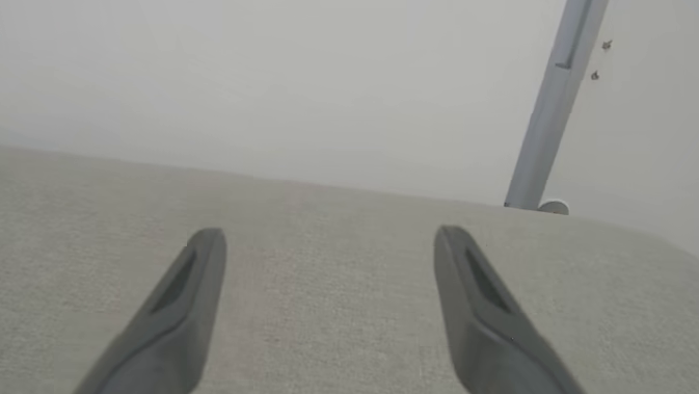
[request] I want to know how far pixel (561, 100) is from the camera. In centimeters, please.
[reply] 67.3 centimeters
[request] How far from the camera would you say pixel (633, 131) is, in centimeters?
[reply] 70.3 centimeters
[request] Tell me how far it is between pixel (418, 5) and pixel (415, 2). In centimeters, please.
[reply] 0.4 centimeters
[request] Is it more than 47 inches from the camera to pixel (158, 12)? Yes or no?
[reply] no
